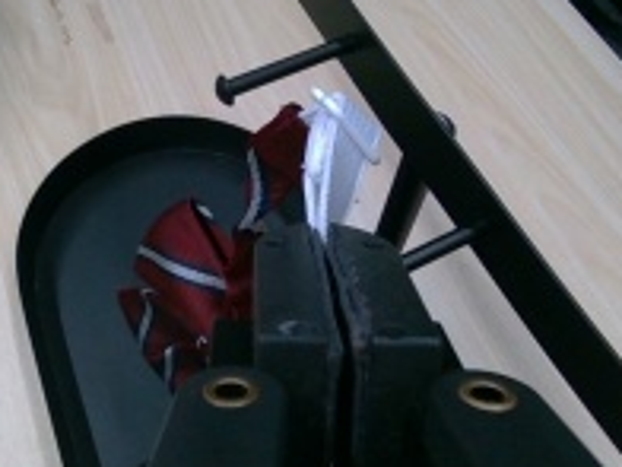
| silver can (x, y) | Not in view. |
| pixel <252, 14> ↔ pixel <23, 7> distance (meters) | 0.153 |
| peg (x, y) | <293, 65> |
